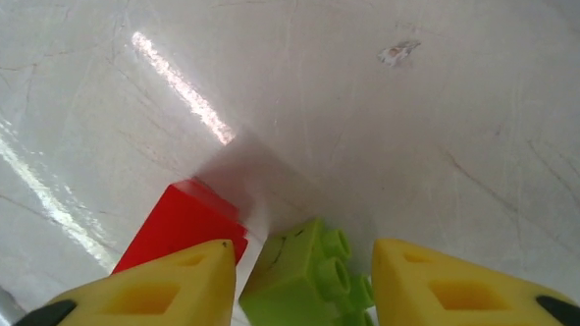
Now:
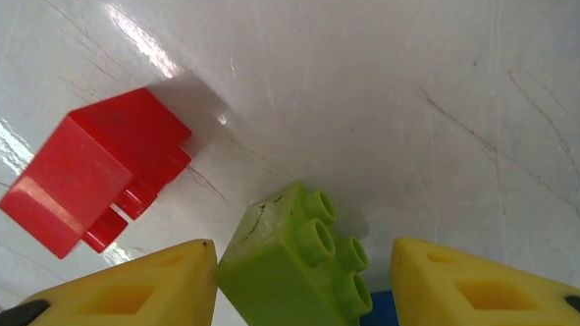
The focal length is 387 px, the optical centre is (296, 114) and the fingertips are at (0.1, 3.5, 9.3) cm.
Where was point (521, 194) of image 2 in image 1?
[541, 253]
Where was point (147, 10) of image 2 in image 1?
[202, 76]
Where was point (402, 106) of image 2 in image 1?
[430, 168]
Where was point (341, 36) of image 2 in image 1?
[375, 105]
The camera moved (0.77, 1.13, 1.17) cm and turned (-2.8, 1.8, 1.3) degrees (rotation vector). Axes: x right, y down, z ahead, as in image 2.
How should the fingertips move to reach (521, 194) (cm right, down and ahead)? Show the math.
In image 1: (541, 253)
Lens distortion: small
With the camera's turn undone = (541, 253) rotated by (2.8, -1.8, -1.3) degrees = (523, 224)
Disparity in y = 224 - 194 = 30 px
Pixels from centre = 224 - 114 = 110 px
Depth = (focal length * move down - pixels from centre * move ahead) / disparity = (387 * 1.13 - 110 * 1.17) / 30 = (437.31 - 128.7) / 30 = 308.61 / 30 = 10.3 cm
Right of the camera = (x - centre x) * depth / focal length = (521 - 296) * 10.3 / 387 = 6.0 cm
Down from the camera = (y - centre y) * depth / focal length = (194 - 114) * 10.3 / 387 = 2.1 cm
From the fingertips = (right, down, depth) - fingertips = (6.0, 2.1, 10.3) - (0.1, 3.5, 9.3) = (5.9, -1.4, 1.0) cm
Between the fingers? no
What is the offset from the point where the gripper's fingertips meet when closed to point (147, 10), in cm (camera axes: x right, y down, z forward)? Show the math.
In image 1: (202, 76)
Lens distortion: small
With the camera's turn undone = (202, 76) rotated by (2.8, -1.8, -1.3) degrees = (187, 59)
Disparity in y = 59 - 10 = 49 px
Pixels from centre = 59 - 114 = -55 px
Depth = (focal length * move down - pixels from centre * move ahead) / disparity = (387 * 1.13 - (-55) * 1.17) / 49 = (437.31 - (-64.35)) / 49 = 501.66 / 49 = 10.2 cm
Right of the camera = (x - centre x) * depth / focal length = (147 - 296) * 10.2 / 387 = -3.9 cm
Down from the camera = (y - centre y) * depth / focal length = (10 - 114) * 10.2 / 387 = -2.7 cm
From the fingertips = (right, down, depth) - fingertips = (-3.9, -2.7, 10.2) - (0.1, 3.5, 9.3) = (-4.0, -6.2, 0.9) cm
Between the fingers? no
